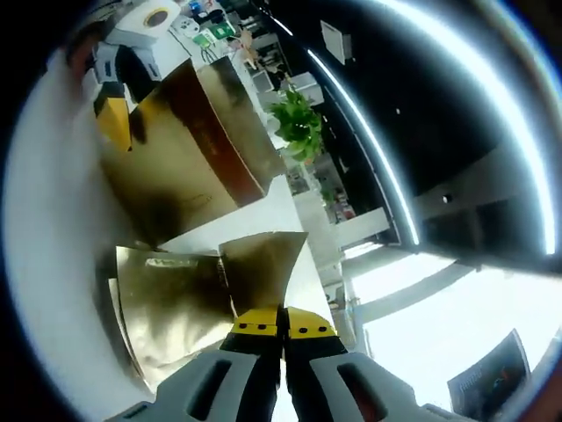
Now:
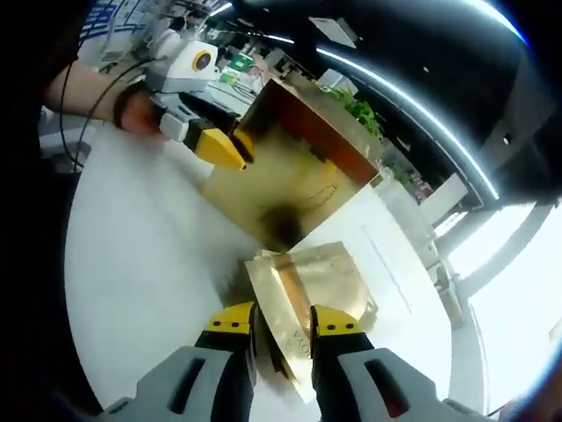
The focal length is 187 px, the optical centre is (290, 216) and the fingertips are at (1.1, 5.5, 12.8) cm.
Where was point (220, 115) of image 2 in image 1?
[146, 79]
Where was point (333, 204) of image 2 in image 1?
[212, 212]
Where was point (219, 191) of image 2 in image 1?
[112, 163]
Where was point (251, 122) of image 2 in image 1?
[155, 101]
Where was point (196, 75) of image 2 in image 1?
[143, 31]
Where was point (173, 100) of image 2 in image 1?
[107, 54]
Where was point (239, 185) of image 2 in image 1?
[128, 164]
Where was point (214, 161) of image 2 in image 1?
[108, 133]
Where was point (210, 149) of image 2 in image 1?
[107, 119]
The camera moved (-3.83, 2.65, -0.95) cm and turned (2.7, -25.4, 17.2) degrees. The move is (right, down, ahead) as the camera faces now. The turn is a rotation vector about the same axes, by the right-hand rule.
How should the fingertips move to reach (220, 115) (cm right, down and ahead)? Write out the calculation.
Same point in image 1: (146, 79)
Lens distortion: too large to triangulate
Estimated depth: about 18.6 cm
Right of the camera: about -8.3 cm
Down from the camera: about -11.9 cm
From the fingertips = (right, down, depth) - fingertips = (-8.3, -11.9, 18.6) - (1.1, 5.5, 12.8) = (-9.4, -17.4, 5.8) cm
If I closed now, would that point be between the fingertips? no
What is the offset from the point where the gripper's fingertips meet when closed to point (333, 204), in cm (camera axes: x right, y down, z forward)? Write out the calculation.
Same point in image 1: (212, 212)
Lens distortion: too large to triangulate
Estimated depth: about 17.0 cm
Right of the camera = (x - centre x) * depth / focal length = (333 - 290) * 17.0 / 187 = 3.9 cm
Down from the camera = (y - centre y) * depth / focal length = (204 - 216) * 17.0 / 187 = -1.1 cm
From the fingertips = (right, down, depth) - fingertips = (3.9, -1.1, 17.0) - (1.1, 5.5, 12.8) = (2.8, -6.6, 4.2) cm
If I closed now, would that point be between the fingertips? no
